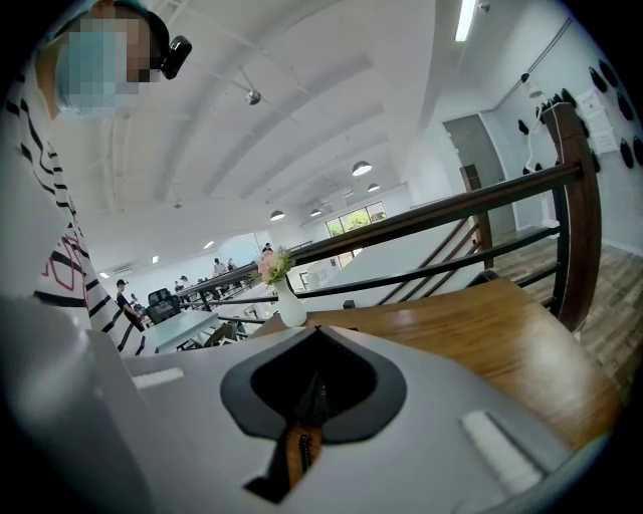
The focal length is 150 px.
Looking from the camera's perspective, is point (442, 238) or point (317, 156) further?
point (317, 156)

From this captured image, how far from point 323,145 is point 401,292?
4494 mm

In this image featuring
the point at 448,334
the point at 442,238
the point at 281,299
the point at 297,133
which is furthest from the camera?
the point at 297,133

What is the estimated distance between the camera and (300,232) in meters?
6.747

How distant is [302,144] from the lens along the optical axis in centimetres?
381.6

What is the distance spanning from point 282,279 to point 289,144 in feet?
14.890

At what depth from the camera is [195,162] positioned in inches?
114.38

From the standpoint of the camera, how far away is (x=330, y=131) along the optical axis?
11.623ft

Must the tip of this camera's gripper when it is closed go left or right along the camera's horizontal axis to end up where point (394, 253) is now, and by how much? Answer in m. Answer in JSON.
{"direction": "right", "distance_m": 1.099}

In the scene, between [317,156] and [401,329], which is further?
[317,156]

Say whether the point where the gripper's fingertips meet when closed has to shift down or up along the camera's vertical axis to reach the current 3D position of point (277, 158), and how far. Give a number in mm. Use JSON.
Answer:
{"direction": "up", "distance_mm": 3021}

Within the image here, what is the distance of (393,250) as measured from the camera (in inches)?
79.67

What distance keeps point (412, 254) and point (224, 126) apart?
14.546 feet

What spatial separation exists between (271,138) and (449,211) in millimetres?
4411

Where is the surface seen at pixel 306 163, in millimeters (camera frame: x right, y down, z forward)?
(-350, -3124, 4660)

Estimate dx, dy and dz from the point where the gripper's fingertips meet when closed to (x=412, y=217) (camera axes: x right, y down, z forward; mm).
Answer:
(331, -183, 354)

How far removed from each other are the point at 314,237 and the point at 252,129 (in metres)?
4.713

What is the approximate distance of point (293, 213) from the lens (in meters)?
6.656

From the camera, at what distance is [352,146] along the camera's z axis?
424.1 cm

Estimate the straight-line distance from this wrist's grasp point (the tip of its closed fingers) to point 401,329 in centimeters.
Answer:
44.7

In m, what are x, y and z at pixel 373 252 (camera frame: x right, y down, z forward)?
(0.824, -0.043, 2.155)

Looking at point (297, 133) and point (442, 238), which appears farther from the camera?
point (297, 133)

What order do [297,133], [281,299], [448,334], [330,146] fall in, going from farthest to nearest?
[330,146] → [297,133] → [281,299] → [448,334]

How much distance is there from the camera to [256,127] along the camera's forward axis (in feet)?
9.285

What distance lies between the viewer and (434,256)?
180.0cm

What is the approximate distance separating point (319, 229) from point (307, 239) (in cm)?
70.2

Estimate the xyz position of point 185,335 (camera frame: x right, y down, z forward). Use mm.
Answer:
(-1193, 729, 1017)
